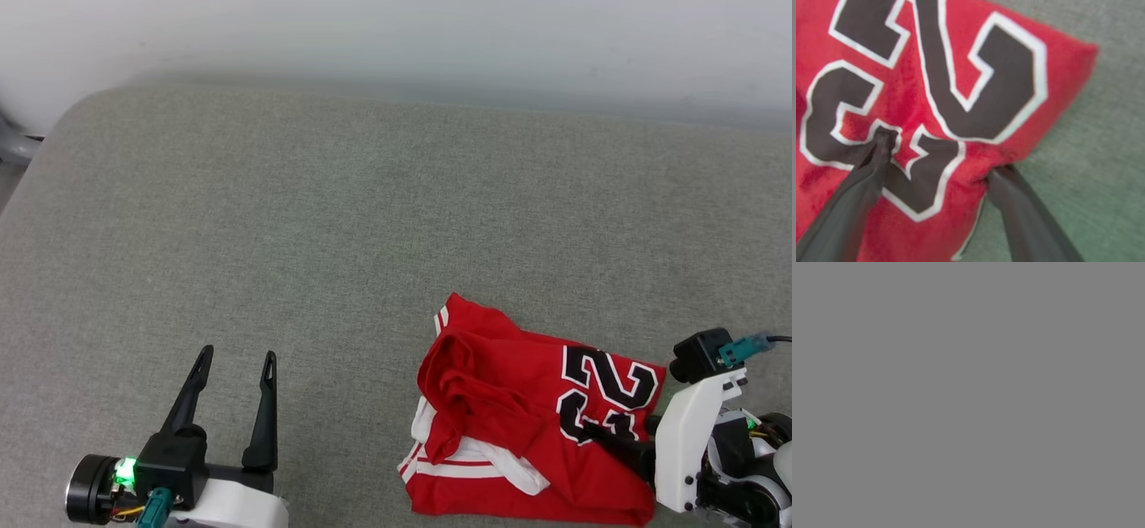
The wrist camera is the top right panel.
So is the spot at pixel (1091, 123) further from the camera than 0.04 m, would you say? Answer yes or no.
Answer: Yes.
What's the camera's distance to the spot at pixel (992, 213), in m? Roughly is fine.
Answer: About 0.10 m.
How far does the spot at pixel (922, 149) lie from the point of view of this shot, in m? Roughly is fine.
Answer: About 0.09 m.
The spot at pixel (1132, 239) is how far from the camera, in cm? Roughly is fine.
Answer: About 9 cm.
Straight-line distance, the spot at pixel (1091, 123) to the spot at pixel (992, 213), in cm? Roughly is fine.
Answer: About 5 cm.
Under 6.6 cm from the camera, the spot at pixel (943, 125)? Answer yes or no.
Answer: No.
